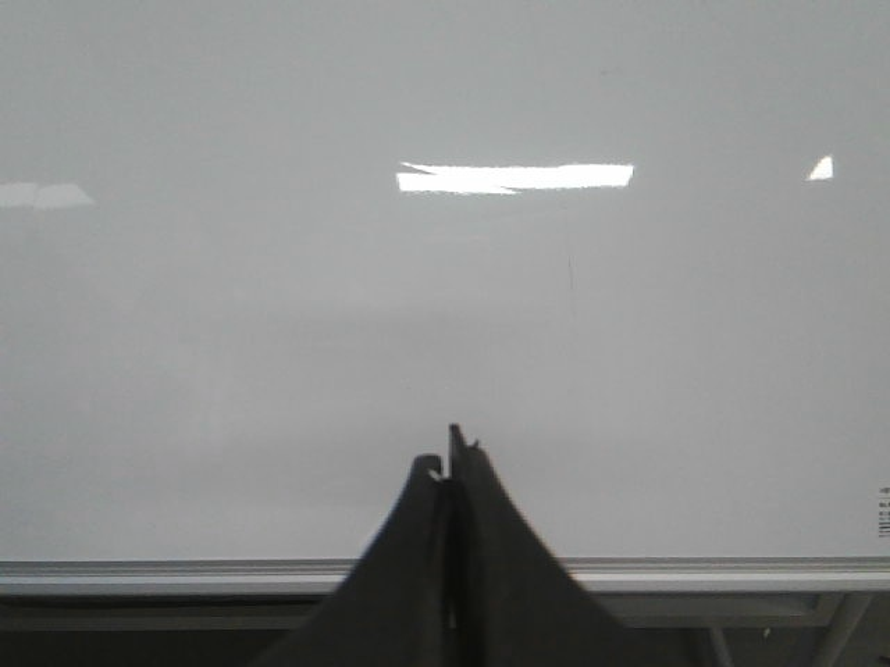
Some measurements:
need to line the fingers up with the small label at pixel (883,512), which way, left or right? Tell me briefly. right
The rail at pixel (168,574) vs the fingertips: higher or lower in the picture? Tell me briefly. In the picture, the rail at pixel (168,574) appears lower than the fingertips.
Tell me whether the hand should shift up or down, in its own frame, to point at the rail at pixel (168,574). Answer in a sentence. Shift down.
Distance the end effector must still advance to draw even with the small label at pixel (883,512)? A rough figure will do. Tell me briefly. 20 centimeters more.
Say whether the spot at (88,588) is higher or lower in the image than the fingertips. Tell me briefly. In the image, the spot at (88,588) appears lower than the fingertips.
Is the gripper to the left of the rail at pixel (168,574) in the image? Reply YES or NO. NO
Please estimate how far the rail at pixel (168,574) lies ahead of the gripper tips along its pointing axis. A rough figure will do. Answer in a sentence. The rail at pixel (168,574) is 21 centimeters ahead.
